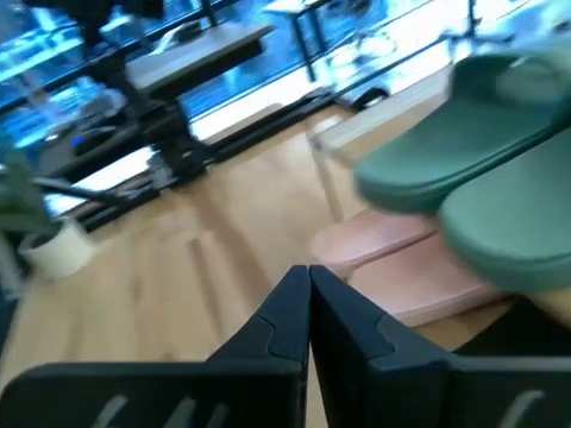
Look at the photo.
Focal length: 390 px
What depth does the camera see the green slides at (531, 155) at? Round it. Say it as you would aloud.
Answer:
twenty-four centimetres
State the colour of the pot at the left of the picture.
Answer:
The pot is white.
Estimate the camera's range to the spot at pixel (352, 62). Round it. Say it as you would aloud.
Answer:
three hundred forty centimetres
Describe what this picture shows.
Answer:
Green and pink slide sandals sit on a light wooden surface, with a dark gripper in the foreground and a potted plant and a bright, bluish room behind.
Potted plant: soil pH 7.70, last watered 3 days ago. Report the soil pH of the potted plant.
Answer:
The soil pH of the potted plant is 7.70.
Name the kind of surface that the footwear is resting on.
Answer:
A light wooden surface
